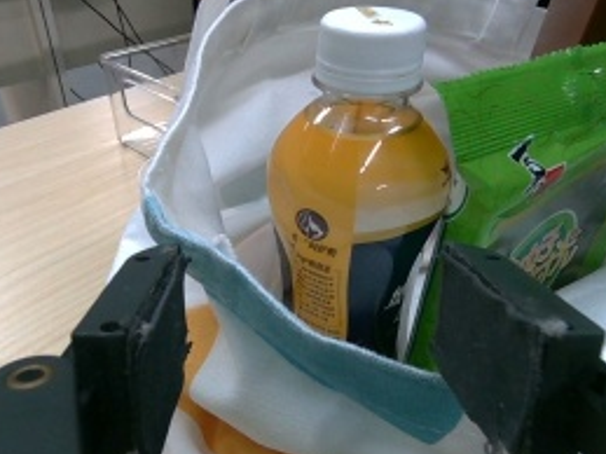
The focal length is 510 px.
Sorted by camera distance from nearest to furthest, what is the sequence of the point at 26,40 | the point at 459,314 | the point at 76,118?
1. the point at 459,314
2. the point at 76,118
3. the point at 26,40

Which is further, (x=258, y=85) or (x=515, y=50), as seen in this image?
(x=515, y=50)

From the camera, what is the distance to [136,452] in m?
0.069

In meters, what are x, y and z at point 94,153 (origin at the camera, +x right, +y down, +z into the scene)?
(-0.182, -0.064, 0.436)

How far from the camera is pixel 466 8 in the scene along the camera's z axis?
0.980ft

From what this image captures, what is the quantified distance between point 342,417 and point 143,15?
1.768 m

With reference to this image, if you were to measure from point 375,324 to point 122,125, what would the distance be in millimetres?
354

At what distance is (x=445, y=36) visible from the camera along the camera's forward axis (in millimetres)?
305

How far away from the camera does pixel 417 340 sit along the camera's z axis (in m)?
0.178

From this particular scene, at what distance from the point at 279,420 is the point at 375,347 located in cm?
5.0

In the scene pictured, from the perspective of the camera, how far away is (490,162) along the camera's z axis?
14.7 centimetres

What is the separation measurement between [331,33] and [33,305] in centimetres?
23.4

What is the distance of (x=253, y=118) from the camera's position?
0.262 m

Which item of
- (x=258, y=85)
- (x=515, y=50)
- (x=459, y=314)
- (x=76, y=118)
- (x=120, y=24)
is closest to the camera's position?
(x=459, y=314)

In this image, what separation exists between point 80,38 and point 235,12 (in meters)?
1.571

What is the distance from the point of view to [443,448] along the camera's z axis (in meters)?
0.148

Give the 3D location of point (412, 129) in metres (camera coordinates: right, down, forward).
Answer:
(0.033, -0.029, 0.155)

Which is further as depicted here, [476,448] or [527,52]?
[527,52]

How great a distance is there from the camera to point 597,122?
0.171 metres

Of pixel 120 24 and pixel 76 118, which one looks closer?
pixel 76 118

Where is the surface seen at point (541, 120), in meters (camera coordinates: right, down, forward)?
(0.071, -0.032, 0.157)

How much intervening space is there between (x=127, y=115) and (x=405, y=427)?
0.382 meters

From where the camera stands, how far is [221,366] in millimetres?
154
